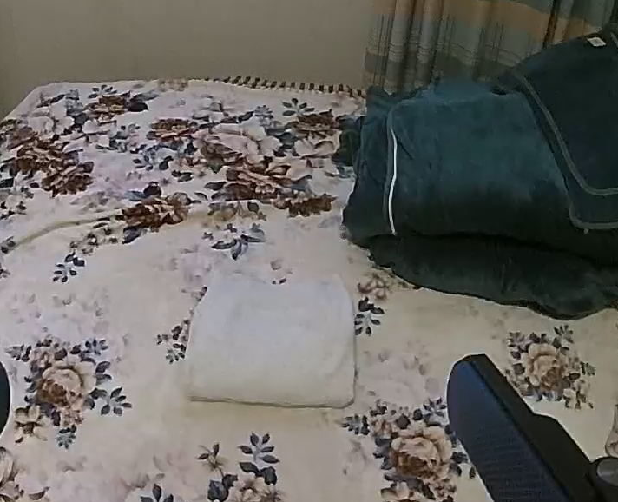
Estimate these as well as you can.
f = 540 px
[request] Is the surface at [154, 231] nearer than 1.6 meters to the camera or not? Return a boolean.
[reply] True
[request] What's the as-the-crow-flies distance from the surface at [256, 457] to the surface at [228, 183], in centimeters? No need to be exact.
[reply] Approximately 63 centimeters.
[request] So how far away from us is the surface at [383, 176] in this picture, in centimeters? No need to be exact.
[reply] Approximately 101 centimeters.
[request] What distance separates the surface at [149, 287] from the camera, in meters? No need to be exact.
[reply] Approximately 0.93 meters.
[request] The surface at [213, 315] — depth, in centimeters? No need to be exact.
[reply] Approximately 90 centimeters.
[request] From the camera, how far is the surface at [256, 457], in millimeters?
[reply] Approximately 729 millimeters.
